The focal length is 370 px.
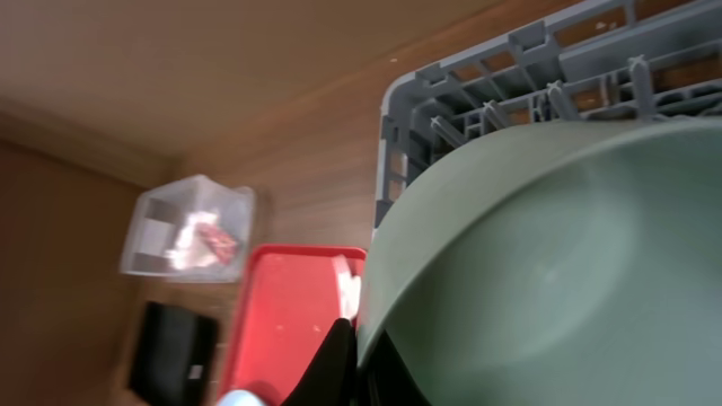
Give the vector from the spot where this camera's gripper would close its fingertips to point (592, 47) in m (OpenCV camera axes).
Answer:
(0.201, -0.167, 0.215)

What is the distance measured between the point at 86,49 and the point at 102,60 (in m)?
0.029

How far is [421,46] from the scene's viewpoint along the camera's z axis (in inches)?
20.74

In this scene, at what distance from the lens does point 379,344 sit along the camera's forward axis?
75mm

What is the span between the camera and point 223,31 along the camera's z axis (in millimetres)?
551

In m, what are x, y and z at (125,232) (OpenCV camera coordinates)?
(-0.641, 0.085, 1.004)

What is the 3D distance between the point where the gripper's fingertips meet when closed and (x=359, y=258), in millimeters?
390

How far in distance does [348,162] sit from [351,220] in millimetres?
95

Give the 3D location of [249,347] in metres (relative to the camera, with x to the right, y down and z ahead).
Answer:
(-0.174, 0.236, 0.589)

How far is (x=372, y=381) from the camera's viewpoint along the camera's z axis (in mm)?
63

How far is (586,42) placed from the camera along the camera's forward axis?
0.309 meters

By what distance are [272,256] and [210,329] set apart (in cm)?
20.3

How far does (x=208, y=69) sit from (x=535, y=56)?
1.773 feet

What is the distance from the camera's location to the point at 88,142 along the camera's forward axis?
944 mm

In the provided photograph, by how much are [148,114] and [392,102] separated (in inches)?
26.02

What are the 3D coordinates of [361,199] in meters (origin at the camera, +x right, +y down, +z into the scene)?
(0.006, -0.004, 0.520)

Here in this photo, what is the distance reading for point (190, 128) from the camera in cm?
86.2

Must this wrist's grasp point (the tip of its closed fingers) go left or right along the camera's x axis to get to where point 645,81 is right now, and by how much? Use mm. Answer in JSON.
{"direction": "right", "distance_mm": 215}

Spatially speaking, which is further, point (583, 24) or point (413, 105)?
point (413, 105)

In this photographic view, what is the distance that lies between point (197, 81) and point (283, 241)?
34.8 centimetres

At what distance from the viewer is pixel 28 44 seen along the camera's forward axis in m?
0.617

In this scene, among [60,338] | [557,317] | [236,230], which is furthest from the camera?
[60,338]

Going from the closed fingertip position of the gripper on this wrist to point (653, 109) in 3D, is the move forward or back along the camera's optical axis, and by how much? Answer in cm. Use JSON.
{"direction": "forward", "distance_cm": 20.4}

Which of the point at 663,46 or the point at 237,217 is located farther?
the point at 237,217

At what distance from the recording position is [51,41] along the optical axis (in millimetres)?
603

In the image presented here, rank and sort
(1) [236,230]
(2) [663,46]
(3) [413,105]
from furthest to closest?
1. (1) [236,230]
2. (3) [413,105]
3. (2) [663,46]

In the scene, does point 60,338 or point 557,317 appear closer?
point 557,317
